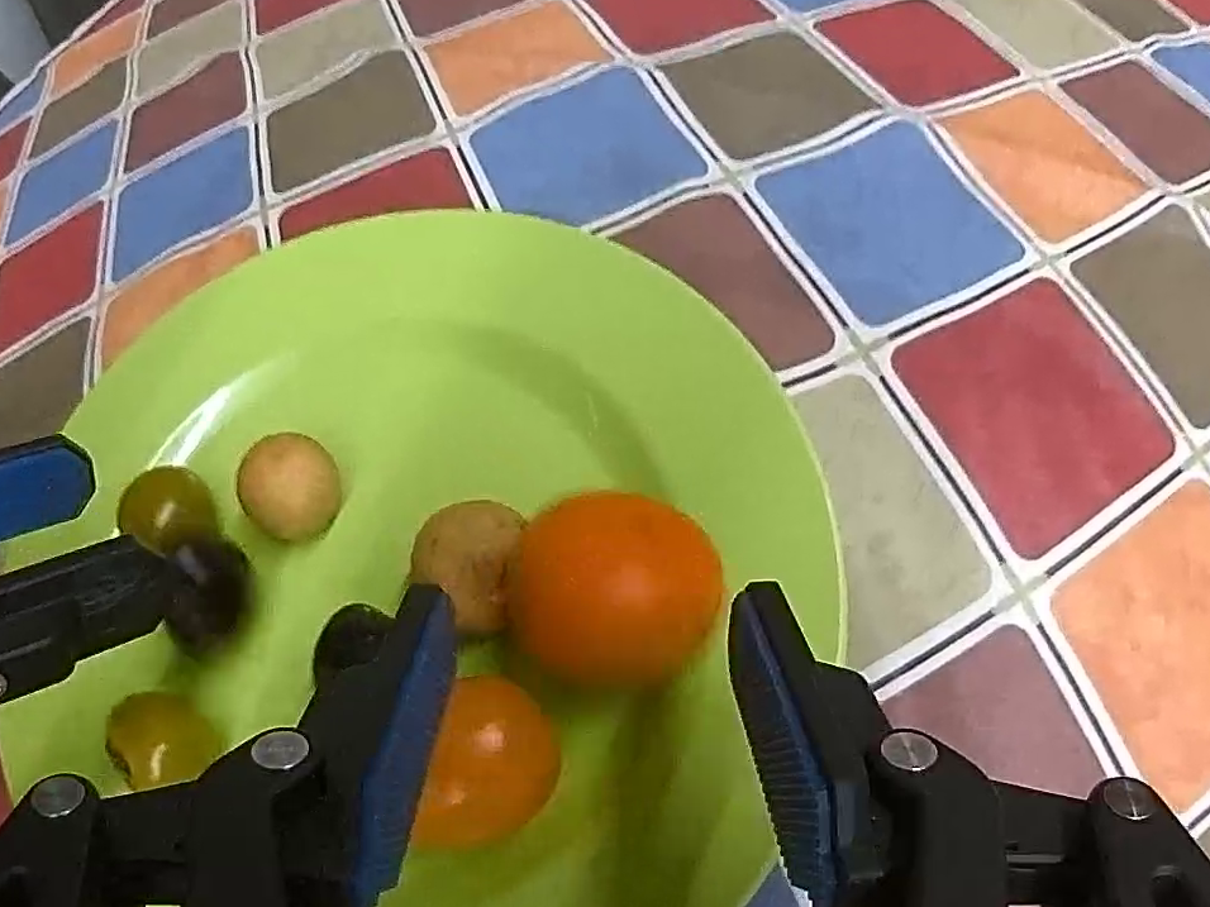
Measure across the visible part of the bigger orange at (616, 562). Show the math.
Actual size: about 3.7 cm
Opposite edges: (616, 492), (616, 687)
Size in pixels = 687 - 492 = 195 px
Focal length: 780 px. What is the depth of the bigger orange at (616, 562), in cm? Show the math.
Distance = focal length * actual size / size in pixels = 780 * 3.7 / 195 = 14.8 cm
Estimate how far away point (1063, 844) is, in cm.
6.3
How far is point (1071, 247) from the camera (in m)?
0.214
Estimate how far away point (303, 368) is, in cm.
21.2
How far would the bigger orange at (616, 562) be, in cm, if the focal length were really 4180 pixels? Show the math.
Distance = focal length * actual size / size in pixels = 4180 * 3.7 / 195 = 79.3 cm
